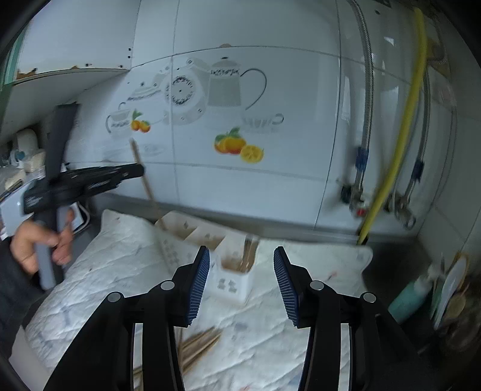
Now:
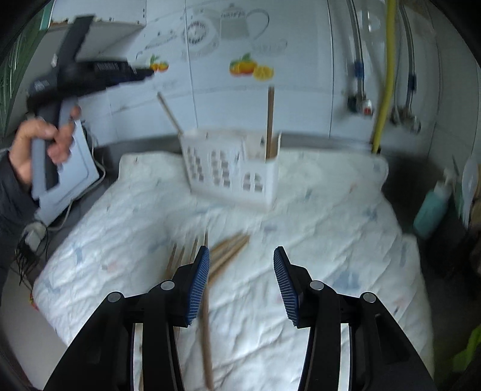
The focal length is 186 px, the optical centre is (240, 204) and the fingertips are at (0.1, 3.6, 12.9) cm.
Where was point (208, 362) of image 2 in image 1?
out of view
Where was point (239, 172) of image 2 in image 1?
[214, 275]
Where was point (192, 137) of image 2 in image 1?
[170, 226]
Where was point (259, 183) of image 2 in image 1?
[234, 287]
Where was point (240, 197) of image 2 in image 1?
[215, 292]
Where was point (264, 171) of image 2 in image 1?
[238, 280]
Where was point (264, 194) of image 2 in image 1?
[238, 294]
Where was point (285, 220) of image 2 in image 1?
[256, 317]
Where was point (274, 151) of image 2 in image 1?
[251, 259]
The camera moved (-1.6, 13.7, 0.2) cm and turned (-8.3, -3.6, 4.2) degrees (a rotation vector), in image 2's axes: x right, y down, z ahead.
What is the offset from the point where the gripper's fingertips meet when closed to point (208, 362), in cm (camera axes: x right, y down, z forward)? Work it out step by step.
Match in image 1: out of view, so can't triangulate
Depth ~ 14.9 cm
Right of the camera ~ -3.5 cm
Down from the camera ~ 17.6 cm
From the fingertips = (right, down, depth) - fingertips = (-3.5, 17.6, 14.9) - (0.1, 3.6, 12.9) = (-3.6, 14.0, 2.0) cm
Is that point where the fingertips would close? no
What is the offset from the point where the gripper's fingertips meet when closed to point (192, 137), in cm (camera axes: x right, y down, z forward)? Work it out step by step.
Match in image 1: (170, 226)
Lens distortion: too large to triangulate
Depth ~ 31.9 cm
Right of the camera ~ -8.7 cm
Down from the camera ~ -12.5 cm
From the fingertips = (right, down, depth) - fingertips = (-8.7, -12.5, 31.9) - (0.1, 3.6, 12.9) = (-8.8, -16.1, 19.0) cm
Is that point where the fingertips would close? no
